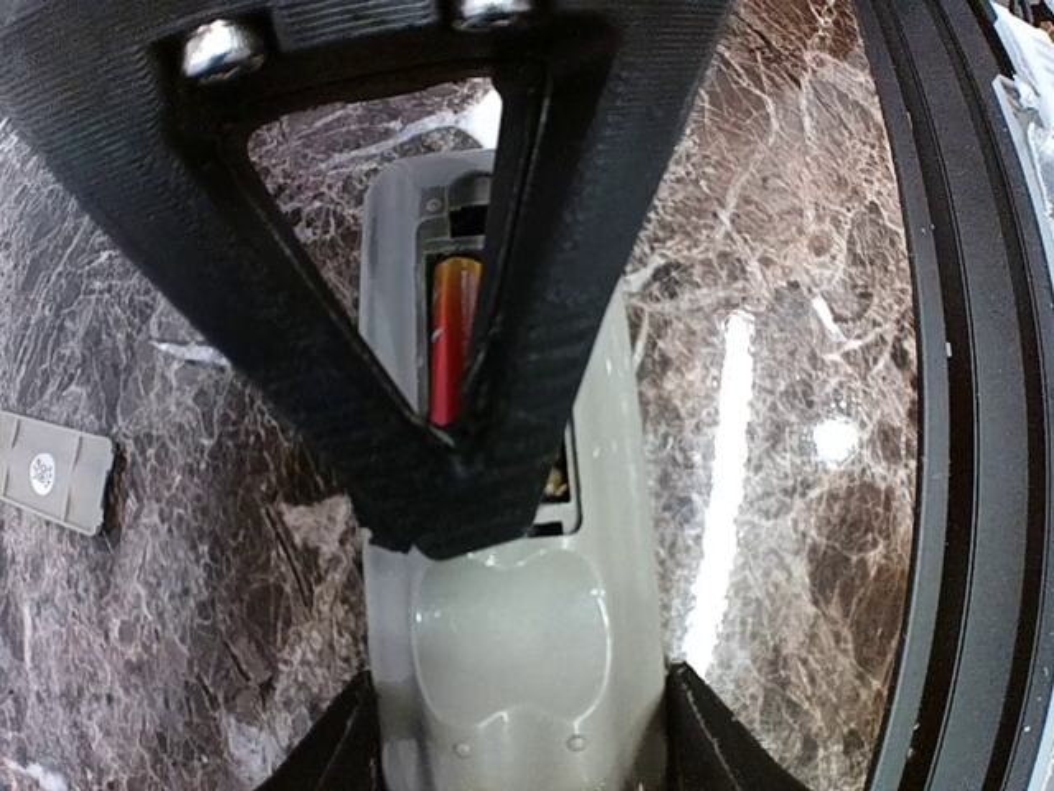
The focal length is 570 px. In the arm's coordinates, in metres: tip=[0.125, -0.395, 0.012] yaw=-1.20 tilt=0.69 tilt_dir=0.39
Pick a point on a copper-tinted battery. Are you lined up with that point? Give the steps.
Copper-tinted battery: pixel (455, 280)
Going straight down, the gripper lands at: (526, 697)
Offset right in the image: about -0.010 m
Offset up in the image: about 0.071 m
Image right, in the arm's axes = (cos(yaw), sin(yaw)) = (cos(-1.20), sin(-1.20)) = (0.362, -0.932)
Image up, in the arm's axes = (-sin(yaw), cos(yaw)) = (0.932, 0.362)
Move = offset right * image right + offset up * image up = -0.010 * (0.362, -0.932) + 0.071 * (0.932, 0.362) = (0.063, 0.035) m
New position = tip + move = (0.125, -0.395) + (0.063, 0.035) = (0.188, -0.360) m
Distance to move = sqrt(0.063^2 + 0.035^2) = 0.072 m
Lined up (within 0.02 m)? 0.072 >= 0.02, so no
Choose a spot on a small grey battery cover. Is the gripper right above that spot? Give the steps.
Small grey battery cover: pixel (56, 468)
Going straight down, the gripper lands at: (526, 697)
Offset right in the image: about -0.117 m
Offset up in the image: about 0.041 m
Image right, in the arm's axes = (cos(yaw), sin(yaw)) = (cos(-1.20), sin(-1.20)) = (0.362, -0.932)
Image up, in the arm's axes = (-sin(yaw), cos(yaw)) = (0.932, 0.362)
Move = offset right * image right + offset up * image up = -0.117 * (0.362, -0.932) + 0.041 * (0.932, 0.362) = (-0.004, 0.124) m
New position = tip + move = (0.125, -0.395) + (-0.004, 0.124) = (0.121, -0.271) m
Distance to move = sqrt((-0.004)^2 + 0.124^2) = 0.124 m
Lined up (within 0.02 m)? 0.124 >= 0.02, so no
